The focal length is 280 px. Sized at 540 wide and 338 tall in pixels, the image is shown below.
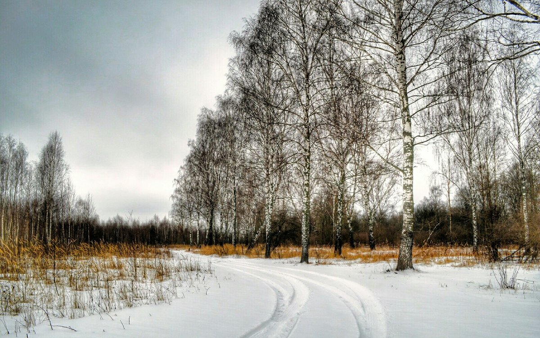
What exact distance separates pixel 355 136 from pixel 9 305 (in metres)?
8.70

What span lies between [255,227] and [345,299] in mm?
18687

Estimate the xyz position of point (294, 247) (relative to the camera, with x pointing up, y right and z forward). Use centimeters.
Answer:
(-683, 210, 2425)

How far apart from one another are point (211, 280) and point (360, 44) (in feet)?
25.8

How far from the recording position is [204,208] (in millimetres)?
28625

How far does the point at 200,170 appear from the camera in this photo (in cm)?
2488

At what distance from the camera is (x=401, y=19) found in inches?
302

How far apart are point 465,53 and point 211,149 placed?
1995 cm

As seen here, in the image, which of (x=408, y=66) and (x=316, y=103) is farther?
(x=316, y=103)

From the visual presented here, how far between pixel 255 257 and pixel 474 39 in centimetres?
1335

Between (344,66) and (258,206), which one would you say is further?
(258,206)

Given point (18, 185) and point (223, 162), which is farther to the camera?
point (18, 185)

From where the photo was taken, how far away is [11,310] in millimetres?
4270

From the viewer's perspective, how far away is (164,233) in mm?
54812

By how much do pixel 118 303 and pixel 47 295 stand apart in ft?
4.97

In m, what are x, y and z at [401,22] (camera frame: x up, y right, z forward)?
(4.23, 3.79, 8.01)

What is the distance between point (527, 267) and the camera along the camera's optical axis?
26.6 feet

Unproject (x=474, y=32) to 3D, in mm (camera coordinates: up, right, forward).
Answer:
(3371, 5051, 6852)

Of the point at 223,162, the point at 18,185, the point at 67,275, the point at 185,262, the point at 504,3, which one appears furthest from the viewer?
the point at 18,185

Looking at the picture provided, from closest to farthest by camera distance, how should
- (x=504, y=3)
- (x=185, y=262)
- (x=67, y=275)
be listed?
(x=504, y=3), (x=67, y=275), (x=185, y=262)

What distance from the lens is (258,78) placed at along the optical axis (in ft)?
47.8

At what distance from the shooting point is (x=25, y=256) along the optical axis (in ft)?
24.9

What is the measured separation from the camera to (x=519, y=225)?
31.7 ft
